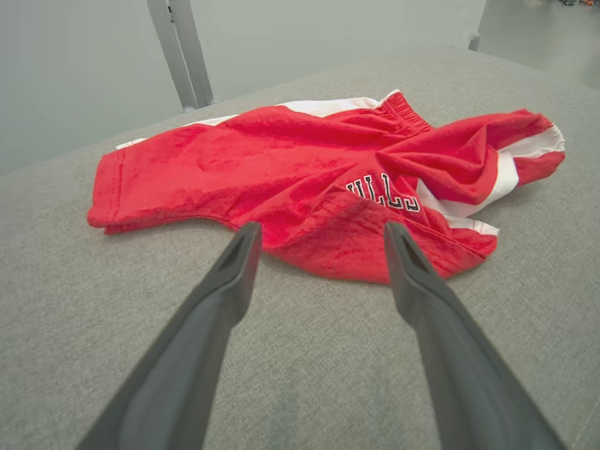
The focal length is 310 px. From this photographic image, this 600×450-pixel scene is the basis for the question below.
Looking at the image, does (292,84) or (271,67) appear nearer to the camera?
(292,84)

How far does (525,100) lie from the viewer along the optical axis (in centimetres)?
37.8

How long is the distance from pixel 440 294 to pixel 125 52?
2.258ft

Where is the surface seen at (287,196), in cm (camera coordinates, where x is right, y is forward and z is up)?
(-0.9, 21.3, 2.0)

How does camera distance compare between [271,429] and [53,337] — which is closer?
[271,429]

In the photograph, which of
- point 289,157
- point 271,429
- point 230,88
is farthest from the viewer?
point 230,88

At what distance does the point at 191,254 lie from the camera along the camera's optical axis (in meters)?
0.22

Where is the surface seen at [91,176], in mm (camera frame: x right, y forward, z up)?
(-202, 298, 47)

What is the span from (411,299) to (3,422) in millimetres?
216

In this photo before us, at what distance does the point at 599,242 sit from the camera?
23.2 cm

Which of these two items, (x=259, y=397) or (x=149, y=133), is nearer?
(x=259, y=397)

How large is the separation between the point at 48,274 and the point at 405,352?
0.804 ft

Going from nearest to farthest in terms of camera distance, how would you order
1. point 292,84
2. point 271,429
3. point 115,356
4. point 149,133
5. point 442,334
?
1. point 442,334
2. point 271,429
3. point 115,356
4. point 149,133
5. point 292,84

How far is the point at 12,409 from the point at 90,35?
590 mm

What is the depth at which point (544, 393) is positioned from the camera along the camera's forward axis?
0.17 m

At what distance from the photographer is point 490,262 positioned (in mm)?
214

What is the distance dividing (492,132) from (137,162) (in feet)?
0.97

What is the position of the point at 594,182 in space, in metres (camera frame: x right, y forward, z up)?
(0.288, 0.275, 0.041)

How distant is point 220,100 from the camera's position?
0.72 metres

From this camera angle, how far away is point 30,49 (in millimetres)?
477

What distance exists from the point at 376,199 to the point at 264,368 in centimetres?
12.2

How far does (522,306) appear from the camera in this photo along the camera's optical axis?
196 mm

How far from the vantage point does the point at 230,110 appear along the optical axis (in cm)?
39.2
